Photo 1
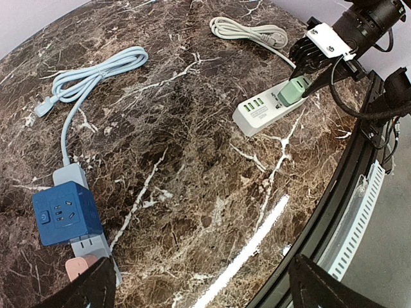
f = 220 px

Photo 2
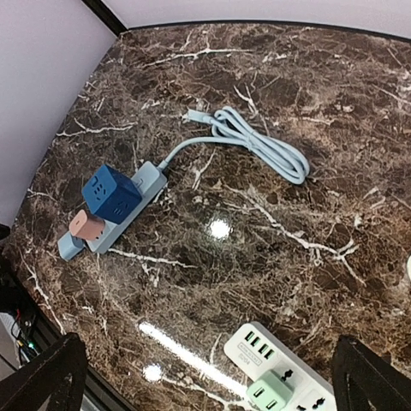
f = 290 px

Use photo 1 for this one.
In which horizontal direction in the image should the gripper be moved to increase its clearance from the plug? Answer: right
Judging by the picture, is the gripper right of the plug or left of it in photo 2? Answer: left
